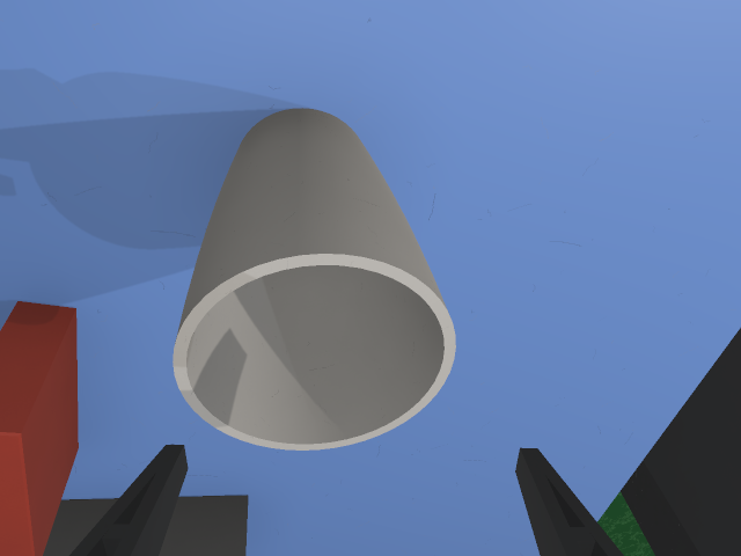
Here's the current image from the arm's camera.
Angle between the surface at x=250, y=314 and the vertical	4 deg
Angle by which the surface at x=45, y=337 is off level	90 deg
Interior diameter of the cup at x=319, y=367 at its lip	0.064 meters
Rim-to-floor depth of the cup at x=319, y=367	0.104 meters
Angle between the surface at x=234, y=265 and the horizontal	89 deg
